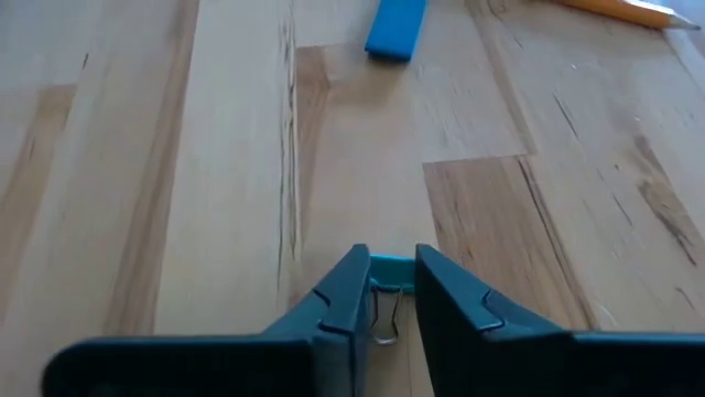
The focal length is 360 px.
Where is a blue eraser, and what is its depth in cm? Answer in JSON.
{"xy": [392, 38], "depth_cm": 14.3}
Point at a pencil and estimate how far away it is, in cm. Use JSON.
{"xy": [647, 15], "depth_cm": 15.6}
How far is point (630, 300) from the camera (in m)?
0.10
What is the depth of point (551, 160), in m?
0.12
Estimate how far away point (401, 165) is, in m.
0.12
